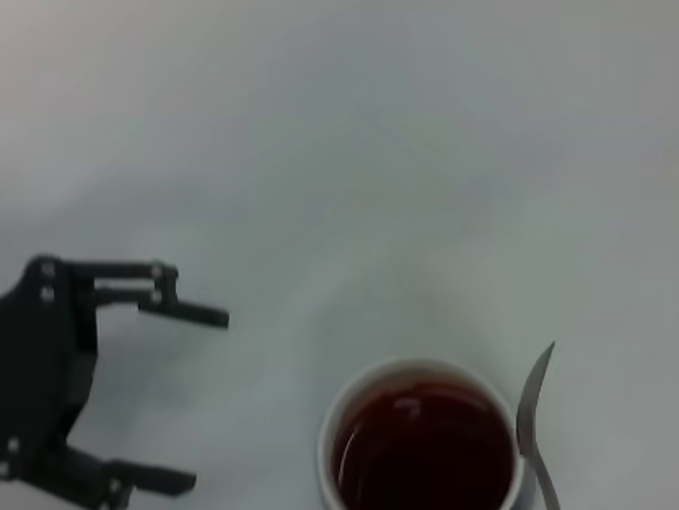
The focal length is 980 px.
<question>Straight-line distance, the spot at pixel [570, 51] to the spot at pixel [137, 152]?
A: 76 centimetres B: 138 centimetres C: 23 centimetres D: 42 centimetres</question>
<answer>C: 23 centimetres</answer>
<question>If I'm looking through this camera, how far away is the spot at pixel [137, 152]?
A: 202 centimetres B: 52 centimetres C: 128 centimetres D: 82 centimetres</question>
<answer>B: 52 centimetres</answer>
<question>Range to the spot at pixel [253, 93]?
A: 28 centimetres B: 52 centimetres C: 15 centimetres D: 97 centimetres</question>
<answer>B: 52 centimetres</answer>
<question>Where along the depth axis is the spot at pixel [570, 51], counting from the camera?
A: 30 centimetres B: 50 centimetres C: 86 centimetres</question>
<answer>B: 50 centimetres</answer>
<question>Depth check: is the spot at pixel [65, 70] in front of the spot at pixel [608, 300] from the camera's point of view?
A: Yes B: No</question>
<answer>B: No</answer>
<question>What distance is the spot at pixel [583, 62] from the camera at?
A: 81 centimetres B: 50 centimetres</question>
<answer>B: 50 centimetres</answer>
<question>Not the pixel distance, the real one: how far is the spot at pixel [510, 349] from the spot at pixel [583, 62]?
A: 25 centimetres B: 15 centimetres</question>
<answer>B: 15 centimetres</answer>
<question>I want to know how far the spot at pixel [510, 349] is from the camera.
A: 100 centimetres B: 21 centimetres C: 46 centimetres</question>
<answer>C: 46 centimetres</answer>
